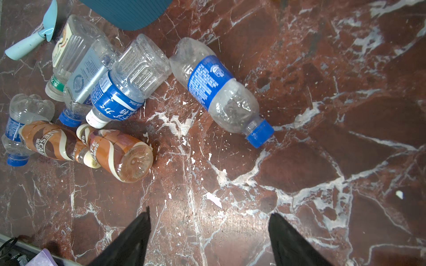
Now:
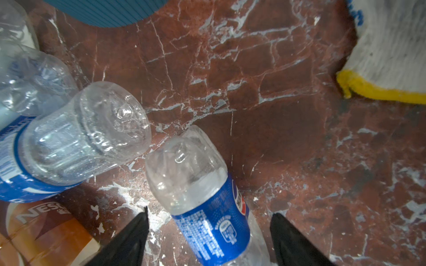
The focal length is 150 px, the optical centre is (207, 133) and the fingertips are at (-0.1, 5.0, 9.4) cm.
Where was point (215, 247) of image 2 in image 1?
[212, 81]
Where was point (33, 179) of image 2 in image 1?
[117, 88]
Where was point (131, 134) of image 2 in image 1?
[161, 55]
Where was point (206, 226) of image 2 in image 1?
[205, 72]
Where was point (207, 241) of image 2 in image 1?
[207, 80]
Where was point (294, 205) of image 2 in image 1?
[273, 78]
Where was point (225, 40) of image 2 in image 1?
[205, 3]
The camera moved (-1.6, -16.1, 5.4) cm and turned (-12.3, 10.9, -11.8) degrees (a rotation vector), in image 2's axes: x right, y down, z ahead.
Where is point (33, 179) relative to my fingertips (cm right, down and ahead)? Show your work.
Same point in image 1: (117, 88)
Lens distortion: small
Corrected for the turn = (117, 88) rotated by (12.3, -10.9, 11.8) degrees = (77, 12)
Shift in y = 12 - 179 = -167 px
Pixels from centre = 12 - 133 = -121 px
Depth = (focal length * move down - pixels from centre * move ahead) / shift = (150 * (-16.1) - (-121) * 5.4) / (-167) = (-2415 - (-653.4)) / (-167) = -1761.6 / (-167) = 10.5 cm
Right of the camera ~ -12.2 cm
Down from the camera ~ 3.0 cm
From the fingertips = (right, down, depth) - fingertips = (-12.2, 3.0, 10.5) - (-0.1, 5.0, 9.4) = (-12.1, -2.0, 1.1) cm
Is that point where the fingertips would close? no
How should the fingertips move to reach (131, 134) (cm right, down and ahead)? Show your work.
Same point in image 1: (161, 55)
Lens distortion: small
Corrected for the turn = (161, 55) rotated by (12.3, -10.9, 11.8) degrees = (142, -14)
Shift in y = -14 - 134 = -148 px
Pixels from centre = -14 - 133 = -147 px
Depth = (focal length * move down - pixels from centre * move ahead) / shift = (150 * (-16.1) - (-147) * 5.4) / (-148) = (-2415 - (-793.8)) / (-148) = -1621.2 / (-148) = 11.0 cm
Right of the camera = (x - centre x) * depth / focal length = (131 - 207) * 11.0 / 150 = -5.6 cm
Down from the camera = (y - centre y) * depth / focal length = (134 - 133) * 11.0 / 150 = 0.1 cm
From the fingertips = (right, down, depth) - fingertips = (-5.6, 0.1, 11.0) - (-0.1, 5.0, 9.4) = (-5.5, -4.9, 1.6) cm
Is that point where the fingertips would close? no
